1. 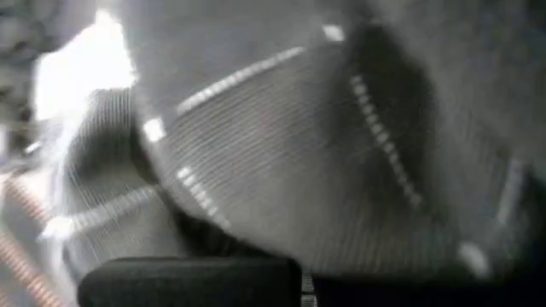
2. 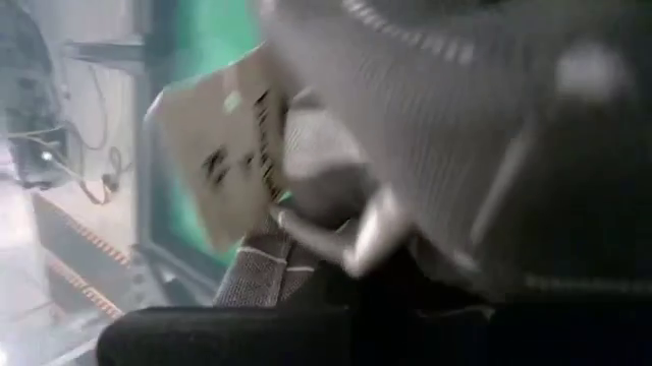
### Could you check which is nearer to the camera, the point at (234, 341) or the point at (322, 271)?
The point at (234, 341)

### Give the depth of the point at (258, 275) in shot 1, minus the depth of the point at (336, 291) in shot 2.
-2.8 cm

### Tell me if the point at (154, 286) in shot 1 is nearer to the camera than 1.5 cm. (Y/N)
N

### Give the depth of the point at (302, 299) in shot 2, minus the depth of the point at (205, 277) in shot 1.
2.5 cm

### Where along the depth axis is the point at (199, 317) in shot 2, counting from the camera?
Roughly 3.5 cm

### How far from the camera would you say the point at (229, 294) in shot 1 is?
Roughly 3.6 cm

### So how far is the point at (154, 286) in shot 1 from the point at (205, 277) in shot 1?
Roughly 0.7 cm

